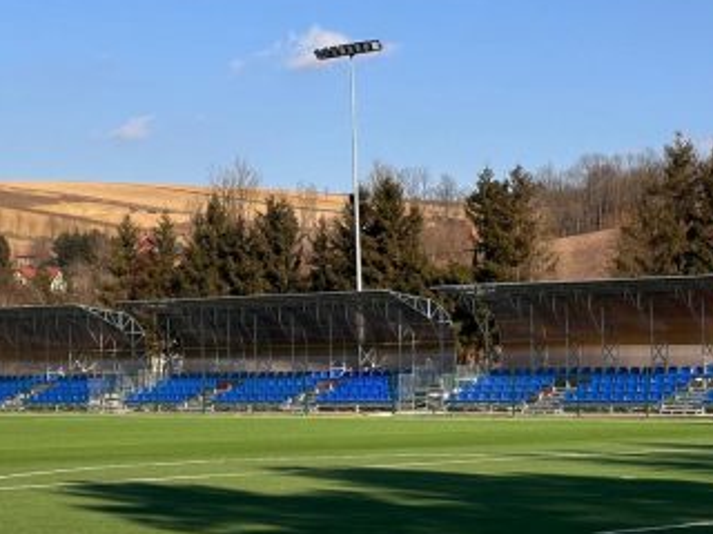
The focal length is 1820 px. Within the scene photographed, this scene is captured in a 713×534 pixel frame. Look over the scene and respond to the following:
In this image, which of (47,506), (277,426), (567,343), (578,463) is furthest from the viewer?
(567,343)

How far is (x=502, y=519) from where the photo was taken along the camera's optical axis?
22201mm

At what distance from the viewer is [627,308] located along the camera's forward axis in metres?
72.4

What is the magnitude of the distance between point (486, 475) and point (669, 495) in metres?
5.46

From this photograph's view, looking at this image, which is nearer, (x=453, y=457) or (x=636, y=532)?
(x=636, y=532)

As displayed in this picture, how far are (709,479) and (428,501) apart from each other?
6.20 metres

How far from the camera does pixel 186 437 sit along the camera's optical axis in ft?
163

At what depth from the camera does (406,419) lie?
64.4 meters

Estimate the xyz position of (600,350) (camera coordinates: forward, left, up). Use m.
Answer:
(74.14, -9.78, -3.36)

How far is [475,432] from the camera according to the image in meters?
50.7

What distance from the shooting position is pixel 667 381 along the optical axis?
68680 millimetres

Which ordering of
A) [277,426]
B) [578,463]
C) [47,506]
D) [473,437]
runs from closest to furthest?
1. [47,506]
2. [578,463]
3. [473,437]
4. [277,426]

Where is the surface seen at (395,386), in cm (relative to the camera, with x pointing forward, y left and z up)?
(7400, -156, -482)

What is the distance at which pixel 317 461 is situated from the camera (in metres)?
35.3

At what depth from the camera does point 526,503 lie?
24.6 meters

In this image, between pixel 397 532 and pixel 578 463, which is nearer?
pixel 397 532

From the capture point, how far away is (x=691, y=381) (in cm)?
6817

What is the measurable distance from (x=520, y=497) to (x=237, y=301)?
54.2 m

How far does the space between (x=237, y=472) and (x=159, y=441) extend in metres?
15.1

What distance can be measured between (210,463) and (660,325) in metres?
39.9

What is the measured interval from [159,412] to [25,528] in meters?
57.0

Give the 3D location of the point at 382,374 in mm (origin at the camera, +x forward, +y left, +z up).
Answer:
(76155, -1055, -4501)

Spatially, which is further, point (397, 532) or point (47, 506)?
point (47, 506)
